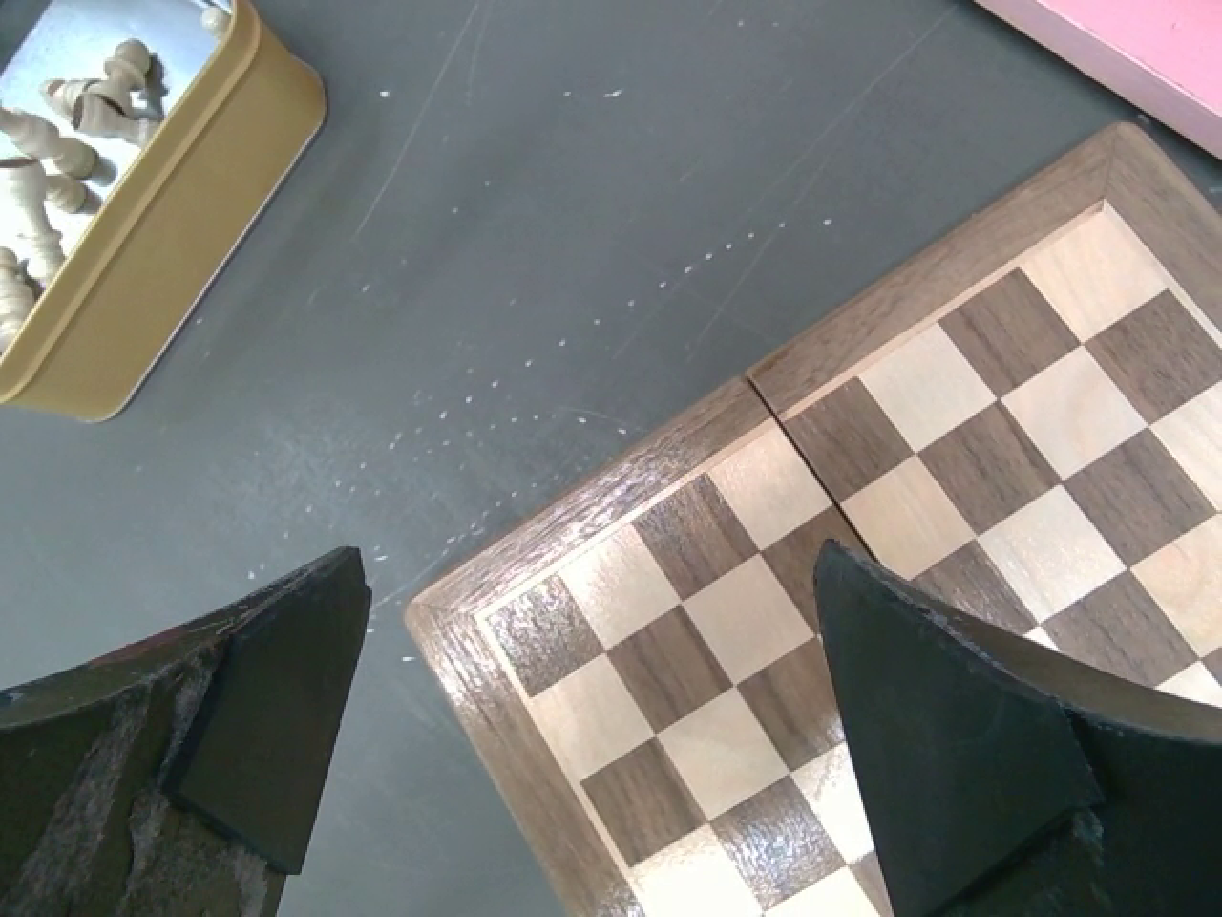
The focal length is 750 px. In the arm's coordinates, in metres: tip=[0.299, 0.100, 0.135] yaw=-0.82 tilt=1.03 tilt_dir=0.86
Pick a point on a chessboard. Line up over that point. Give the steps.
Chessboard: at (999, 421)
Going straight down, the gripper lands at: (648, 570)
Gap right in the picture ≈ 0.109 m
Gap up in the picture ≈ 0.045 m
Picture right, in the arm's axes = (cos(yaw), sin(yaw)) = (cos(-0.82), sin(-0.82)) = (0.682, -0.731)
Picture up, in the arm's axes = (-sin(yaw), cos(yaw)) = (0.731, 0.682)
Move = gap right · picture right + gap up · picture up = 0.109 · (0.682, -0.731) + 0.045 · (0.731, 0.682) = (0.107, -0.049) m
New position = tip + move = (0.299, 0.100) + (0.107, -0.049) = (0.406, 0.051) m
Distance to move = √(0.107² + (-0.049)²) = 0.118 m
Lined up before the move (within 0.02 m)? 0.118 ≥ 0.02, so no
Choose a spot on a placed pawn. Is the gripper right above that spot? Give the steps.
Placed pawn: at (31, 132)
Going straight down, the gripper lands at: (648, 570)
Gap right in the picture ≈ -0.255 m
Gap up in the picture ≈ 0.178 m
Picture right, in the arm's axes = (cos(yaw), sin(yaw)) = (cos(-0.82), sin(-0.82)) = (0.682, -0.731)
Picture up, in the arm's axes = (-sin(yaw), cos(yaw)) = (0.731, 0.682)
Move = gap right · picture right + gap up · picture up = -0.255 · (0.682, -0.731) + 0.178 · (0.731, 0.682) = (-0.044, 0.308) m
New position = tip + move = (0.299, 0.100) + (-0.044, 0.308) = (0.255, 0.408) m
Distance to move = √((-0.044)² + 0.308²) = 0.311 m
Lined up (within 0.02 m)? 0.311 ≥ 0.02, so no
